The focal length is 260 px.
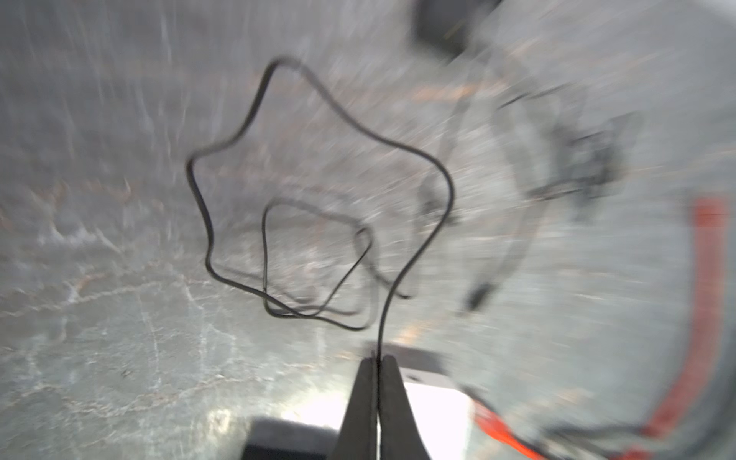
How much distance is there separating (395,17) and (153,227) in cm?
20.9

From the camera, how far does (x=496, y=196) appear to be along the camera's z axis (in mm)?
212

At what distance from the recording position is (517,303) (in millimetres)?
216

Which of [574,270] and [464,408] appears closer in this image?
[464,408]

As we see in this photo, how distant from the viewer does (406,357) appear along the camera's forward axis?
0.190 metres

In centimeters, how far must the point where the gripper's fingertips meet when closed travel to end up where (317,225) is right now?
10.2

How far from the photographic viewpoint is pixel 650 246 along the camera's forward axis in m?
0.259

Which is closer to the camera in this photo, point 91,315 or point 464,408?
point 91,315

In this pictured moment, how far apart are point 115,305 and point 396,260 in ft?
0.555

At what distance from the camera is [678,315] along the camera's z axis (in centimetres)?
26.8

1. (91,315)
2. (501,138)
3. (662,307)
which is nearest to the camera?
(91,315)

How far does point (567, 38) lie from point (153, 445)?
0.419 meters

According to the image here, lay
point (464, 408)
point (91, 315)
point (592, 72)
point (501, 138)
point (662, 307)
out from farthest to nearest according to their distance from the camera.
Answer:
point (662, 307) > point (592, 72) > point (501, 138) > point (464, 408) > point (91, 315)

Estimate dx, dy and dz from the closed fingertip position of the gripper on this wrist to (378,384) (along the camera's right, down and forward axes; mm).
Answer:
(3, -6, -16)

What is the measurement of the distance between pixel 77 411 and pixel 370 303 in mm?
169

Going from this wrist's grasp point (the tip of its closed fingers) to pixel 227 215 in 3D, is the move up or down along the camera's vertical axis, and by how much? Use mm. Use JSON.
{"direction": "up", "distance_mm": 57}

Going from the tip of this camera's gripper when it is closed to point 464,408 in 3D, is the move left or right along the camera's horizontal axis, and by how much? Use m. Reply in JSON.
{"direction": "right", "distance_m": 0.063}

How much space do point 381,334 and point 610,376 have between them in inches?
9.06

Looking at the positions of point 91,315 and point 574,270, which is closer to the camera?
point 91,315

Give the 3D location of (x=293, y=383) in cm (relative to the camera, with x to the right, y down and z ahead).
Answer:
(-5.2, 9.6, 16.9)

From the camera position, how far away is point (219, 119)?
0.527ft

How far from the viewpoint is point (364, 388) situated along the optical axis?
7.6cm

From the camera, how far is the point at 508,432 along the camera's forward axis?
0.209 meters

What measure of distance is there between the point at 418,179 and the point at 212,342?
6.63 inches

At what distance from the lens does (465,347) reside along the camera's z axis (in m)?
0.202

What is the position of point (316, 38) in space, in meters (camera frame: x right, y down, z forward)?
(-0.038, -0.119, 0.176)

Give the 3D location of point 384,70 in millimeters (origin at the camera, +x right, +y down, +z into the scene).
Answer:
(9, -106, 189)
